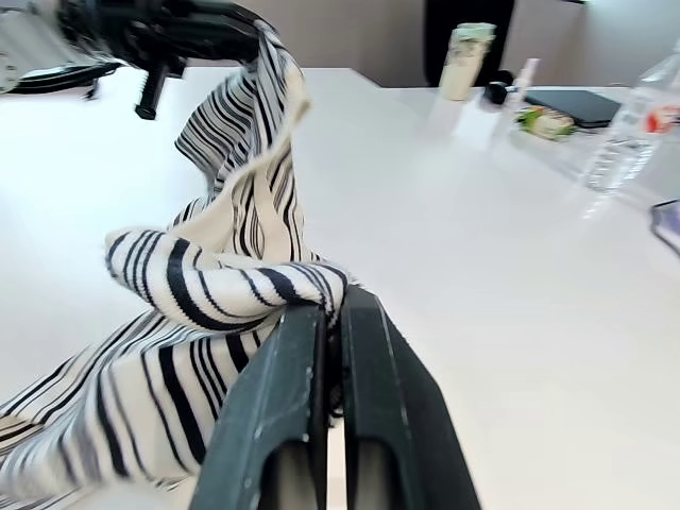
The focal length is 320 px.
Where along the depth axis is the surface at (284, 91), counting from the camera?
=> Roughly 16.3 centimeters
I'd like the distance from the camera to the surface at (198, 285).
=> Roughly 8.7 centimeters
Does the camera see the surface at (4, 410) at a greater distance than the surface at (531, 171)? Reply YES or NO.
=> NO
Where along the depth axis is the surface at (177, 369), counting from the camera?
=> Roughly 10.4 centimeters
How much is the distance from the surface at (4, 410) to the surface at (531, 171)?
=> Roughly 65.9 centimeters
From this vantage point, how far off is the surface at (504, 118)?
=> Roughly 68.4 centimeters
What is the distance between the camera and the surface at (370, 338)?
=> Roughly 6.9 centimeters
